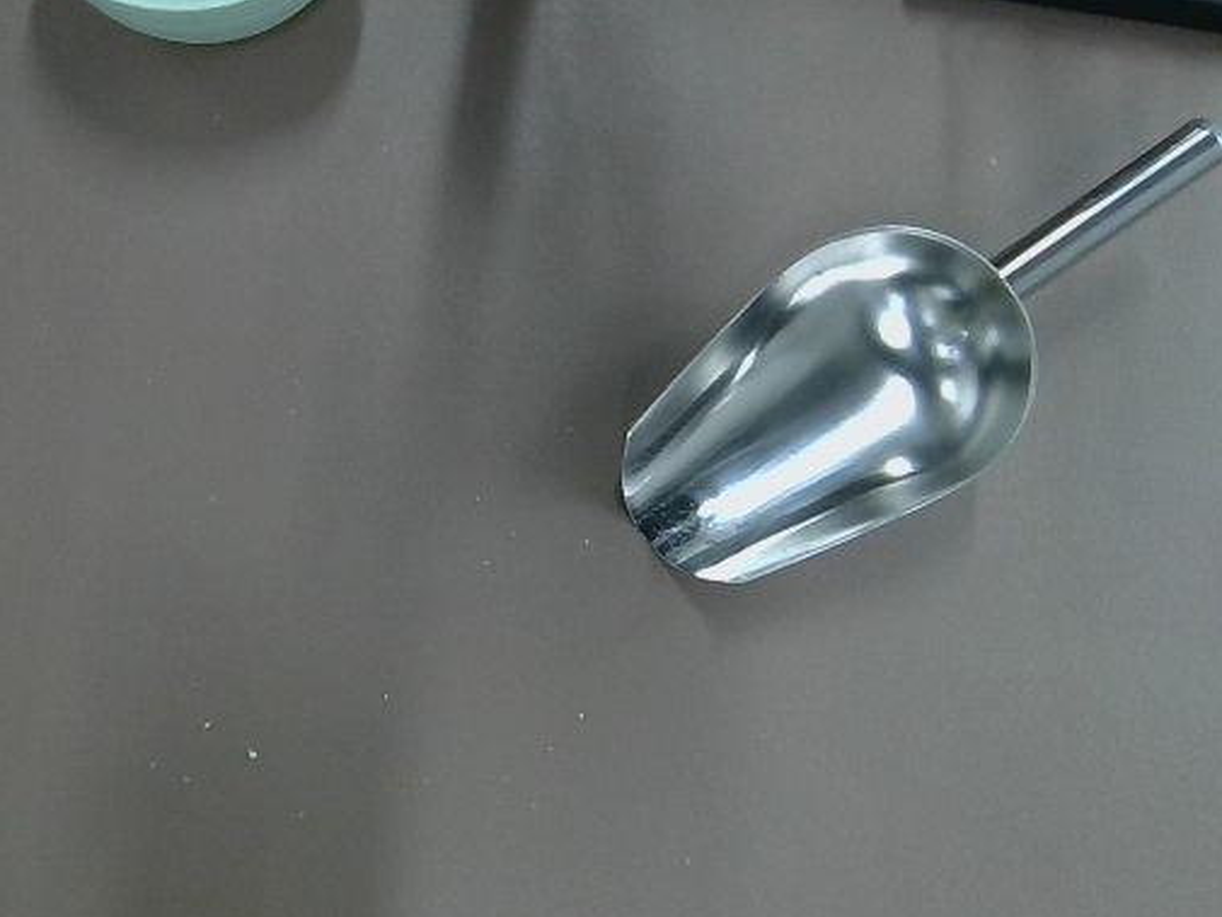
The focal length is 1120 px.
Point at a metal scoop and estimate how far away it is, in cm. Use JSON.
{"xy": [869, 383], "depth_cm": 40.0}
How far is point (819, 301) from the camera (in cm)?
39.9
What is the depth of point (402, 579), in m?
0.41
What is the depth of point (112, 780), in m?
0.40
